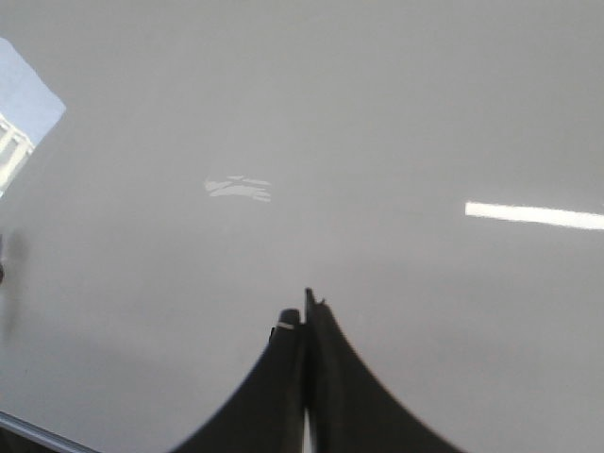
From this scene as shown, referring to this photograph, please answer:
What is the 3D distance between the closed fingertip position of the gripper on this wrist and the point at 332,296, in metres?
0.308

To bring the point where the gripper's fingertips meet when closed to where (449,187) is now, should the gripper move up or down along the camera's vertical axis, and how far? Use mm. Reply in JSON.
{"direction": "up", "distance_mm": 55}

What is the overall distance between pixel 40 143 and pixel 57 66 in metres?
0.098

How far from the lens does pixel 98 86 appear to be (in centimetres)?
55.5

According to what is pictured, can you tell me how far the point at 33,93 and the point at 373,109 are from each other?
445 millimetres

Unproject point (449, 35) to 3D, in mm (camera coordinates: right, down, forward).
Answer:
(128, -152, 397)

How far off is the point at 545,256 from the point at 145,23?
475 mm

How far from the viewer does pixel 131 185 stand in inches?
20.61

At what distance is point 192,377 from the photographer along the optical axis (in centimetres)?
47.3

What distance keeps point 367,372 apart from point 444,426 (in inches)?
13.61

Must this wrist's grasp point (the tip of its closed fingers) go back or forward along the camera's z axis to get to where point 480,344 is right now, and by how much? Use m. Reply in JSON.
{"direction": "forward", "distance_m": 0.253}

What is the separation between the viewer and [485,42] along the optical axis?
0.384 meters

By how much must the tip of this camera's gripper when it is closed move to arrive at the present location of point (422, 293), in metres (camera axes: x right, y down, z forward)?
(0.100, 0.033, 0.272)

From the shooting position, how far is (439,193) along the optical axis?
1.275 ft

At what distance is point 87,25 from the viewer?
0.569m

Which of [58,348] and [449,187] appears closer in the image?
[449,187]

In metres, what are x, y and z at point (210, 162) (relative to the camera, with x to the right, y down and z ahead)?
(-0.092, -0.055, 0.484)

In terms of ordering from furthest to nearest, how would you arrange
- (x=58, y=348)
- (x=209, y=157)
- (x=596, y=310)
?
1. (x=58, y=348)
2. (x=209, y=157)
3. (x=596, y=310)

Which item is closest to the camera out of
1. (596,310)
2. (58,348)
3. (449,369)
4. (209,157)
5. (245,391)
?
(245,391)

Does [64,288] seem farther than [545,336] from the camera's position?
Yes

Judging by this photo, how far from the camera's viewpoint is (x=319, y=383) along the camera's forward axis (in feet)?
0.285

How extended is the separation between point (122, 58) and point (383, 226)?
367mm

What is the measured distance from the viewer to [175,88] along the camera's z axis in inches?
20.14

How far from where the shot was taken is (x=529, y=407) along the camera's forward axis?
354 mm

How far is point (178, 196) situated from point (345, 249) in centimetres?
19.5

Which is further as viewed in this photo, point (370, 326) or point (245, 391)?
point (370, 326)

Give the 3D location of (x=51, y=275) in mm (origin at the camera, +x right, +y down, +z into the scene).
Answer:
(-295, 71, 559)
